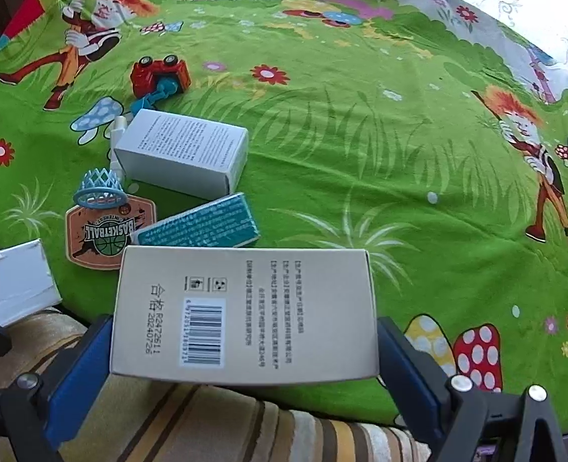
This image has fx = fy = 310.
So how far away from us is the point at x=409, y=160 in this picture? The distance between the lens and the point at x=409, y=160 is 24.3 centimetres.
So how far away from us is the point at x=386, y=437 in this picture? The distance between the lens and the point at x=386, y=437 is 13.8 centimetres.
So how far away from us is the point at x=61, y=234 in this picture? The distance between the lens and the point at x=61, y=234 is 18.7 centimetres.
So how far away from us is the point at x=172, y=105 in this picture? The distance between the lens and the point at x=172, y=105 is 24.8 centimetres.
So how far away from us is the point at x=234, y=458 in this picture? The distance between the lens and the point at x=234, y=458 is 10.4 centimetres.
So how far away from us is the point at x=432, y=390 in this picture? The distance between the lens and the point at x=432, y=390 is 6.9 centimetres.
